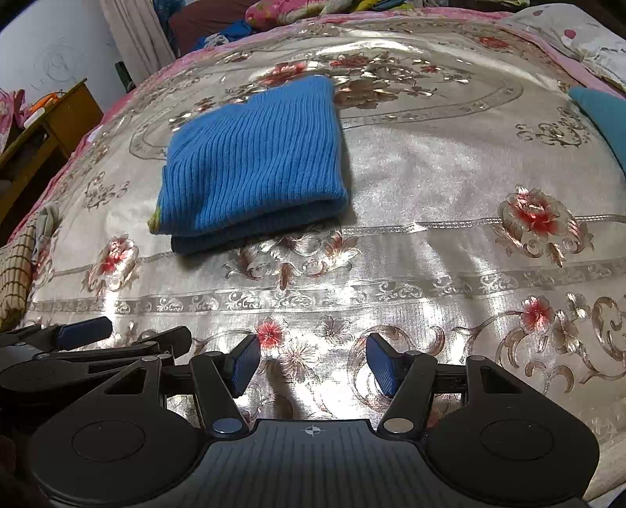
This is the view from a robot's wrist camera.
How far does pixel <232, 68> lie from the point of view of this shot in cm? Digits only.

57.8

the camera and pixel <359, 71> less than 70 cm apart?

Yes.

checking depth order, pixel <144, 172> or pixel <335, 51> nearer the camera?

pixel <144, 172>

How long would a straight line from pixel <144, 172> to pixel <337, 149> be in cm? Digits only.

28.9

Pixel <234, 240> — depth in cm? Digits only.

24.4

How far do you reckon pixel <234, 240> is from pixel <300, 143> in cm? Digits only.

9.9

